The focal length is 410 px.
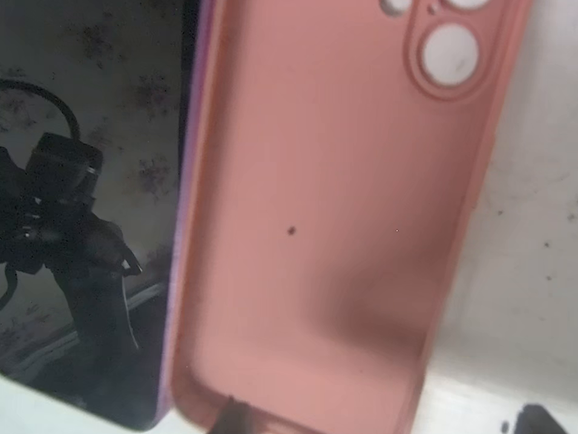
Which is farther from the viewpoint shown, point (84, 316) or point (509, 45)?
point (84, 316)

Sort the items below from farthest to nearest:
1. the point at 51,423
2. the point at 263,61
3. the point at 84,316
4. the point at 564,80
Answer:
the point at 51,423, the point at 84,316, the point at 263,61, the point at 564,80

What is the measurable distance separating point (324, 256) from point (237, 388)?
5.4 centimetres

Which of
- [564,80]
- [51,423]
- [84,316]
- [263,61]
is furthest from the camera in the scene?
[51,423]

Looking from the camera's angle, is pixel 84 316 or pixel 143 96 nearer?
pixel 143 96

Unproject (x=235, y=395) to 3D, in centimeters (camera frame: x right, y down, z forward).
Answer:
(-1.5, 5.4, 14.5)

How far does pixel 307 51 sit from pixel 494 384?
0.103 meters

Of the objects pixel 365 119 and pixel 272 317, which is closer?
pixel 365 119

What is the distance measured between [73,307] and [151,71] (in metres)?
0.077

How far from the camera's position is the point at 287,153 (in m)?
0.120

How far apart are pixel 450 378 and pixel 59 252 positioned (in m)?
0.127

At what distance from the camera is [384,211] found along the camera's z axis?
11.2cm

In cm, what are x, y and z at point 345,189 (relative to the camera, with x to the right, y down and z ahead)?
(1.7, -0.7, 11.5)

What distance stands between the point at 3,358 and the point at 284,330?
10.3 centimetres

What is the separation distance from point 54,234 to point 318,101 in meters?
0.094

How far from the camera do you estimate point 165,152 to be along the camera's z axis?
12.8cm

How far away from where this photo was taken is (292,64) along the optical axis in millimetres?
114

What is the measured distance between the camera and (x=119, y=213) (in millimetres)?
139

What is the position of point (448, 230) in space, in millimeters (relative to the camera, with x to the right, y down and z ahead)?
(44, 4, 106)

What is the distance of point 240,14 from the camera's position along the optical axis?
11.4 cm

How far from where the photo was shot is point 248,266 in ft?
0.435

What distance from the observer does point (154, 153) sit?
0.129 metres

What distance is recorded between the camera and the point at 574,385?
0.332 feet
